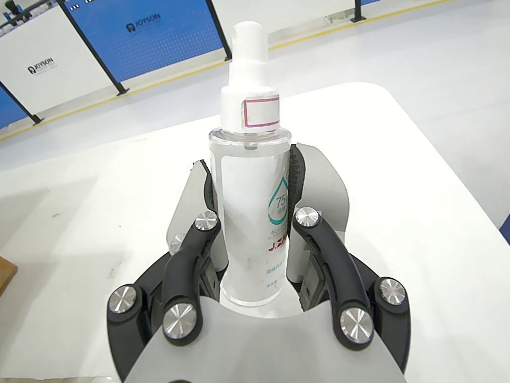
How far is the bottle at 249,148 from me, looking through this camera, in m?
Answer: 0.096 m.
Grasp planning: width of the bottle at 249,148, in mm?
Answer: 33 mm.
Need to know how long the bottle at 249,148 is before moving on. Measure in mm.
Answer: 127 mm.
